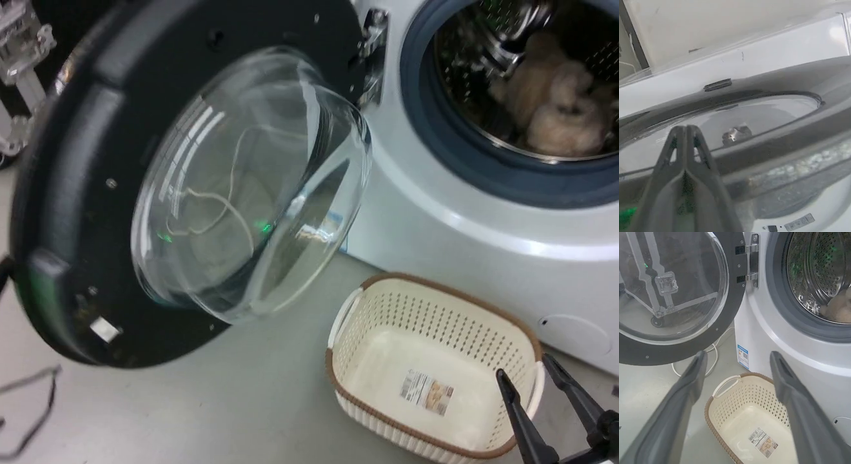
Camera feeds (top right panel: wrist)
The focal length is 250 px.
A string stretched from the spot at pixel (728, 3) to the spot at pixel (621, 41) would measure 19.1 inches.
Depth-wise, of the spot at pixel (657, 78) and the spot at pixel (728, 3), the nearer is the spot at pixel (657, 78).
Going straight from the spot at pixel (619, 46) to the spot at pixel (713, 9) covers 17.0 inches.
The spot at pixel (680, 36) sits 42.9 inches from the camera.
The estimated depth of the spot at pixel (619, 46) from the camera is 38.0 inches.
